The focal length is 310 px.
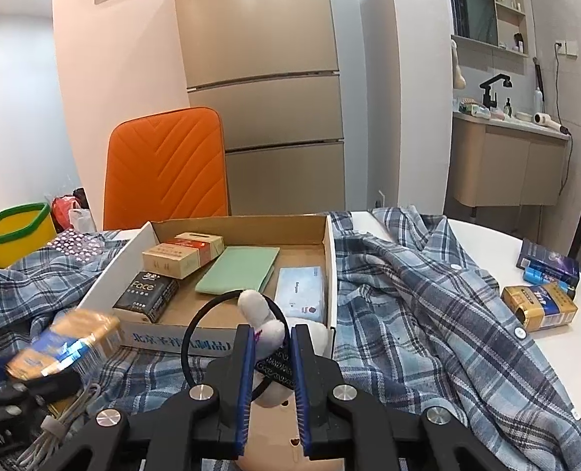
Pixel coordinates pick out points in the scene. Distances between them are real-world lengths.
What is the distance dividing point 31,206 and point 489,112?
5.007 ft

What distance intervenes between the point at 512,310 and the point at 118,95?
5.873 ft

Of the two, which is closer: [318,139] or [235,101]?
[235,101]

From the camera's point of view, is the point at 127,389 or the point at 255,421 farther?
the point at 127,389

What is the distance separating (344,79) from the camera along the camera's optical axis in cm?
142.0

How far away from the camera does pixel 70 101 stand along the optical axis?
1309 millimetres

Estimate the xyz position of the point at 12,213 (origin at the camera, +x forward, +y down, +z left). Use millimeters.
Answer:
(385, -52, 502)

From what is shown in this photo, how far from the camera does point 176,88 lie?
1361mm

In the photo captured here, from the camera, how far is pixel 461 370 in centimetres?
19.4

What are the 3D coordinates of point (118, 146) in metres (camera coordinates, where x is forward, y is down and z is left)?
(0.665, -0.234, 0.431)

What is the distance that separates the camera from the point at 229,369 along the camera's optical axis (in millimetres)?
84

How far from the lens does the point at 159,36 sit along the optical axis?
1214 mm

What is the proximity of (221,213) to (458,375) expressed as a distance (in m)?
0.540

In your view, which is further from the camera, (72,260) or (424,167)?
(424,167)

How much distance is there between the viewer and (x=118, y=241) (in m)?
0.428

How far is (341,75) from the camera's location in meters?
1.408

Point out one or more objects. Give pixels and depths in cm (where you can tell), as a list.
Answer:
- black tissue pack [147,293]: 28.5 cm
- round beige cushion [272,455]: 14.7 cm
- box [217,343]: 22.6 cm
- blue tissue pack [301,289]: 27.2 cm
- green pack [236,269]: 32.9 cm
- white plush hair tie [257,309]

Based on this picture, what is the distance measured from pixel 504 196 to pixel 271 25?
1267mm
